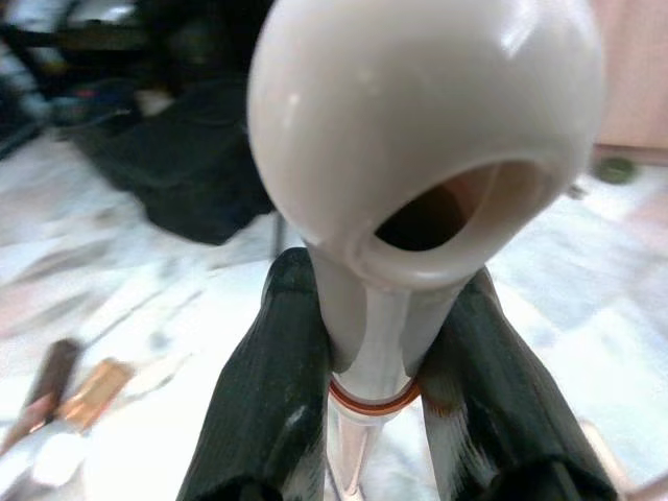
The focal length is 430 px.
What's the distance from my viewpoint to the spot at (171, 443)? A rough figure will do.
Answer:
~32 inches.
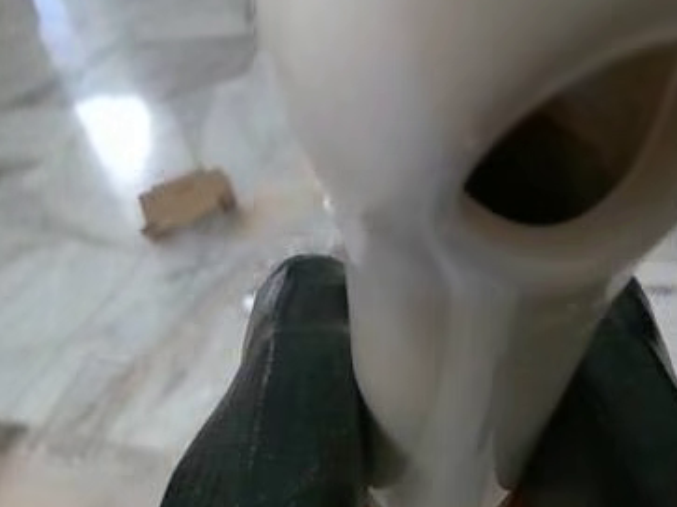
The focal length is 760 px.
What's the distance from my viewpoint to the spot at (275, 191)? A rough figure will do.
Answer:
~52 inches.
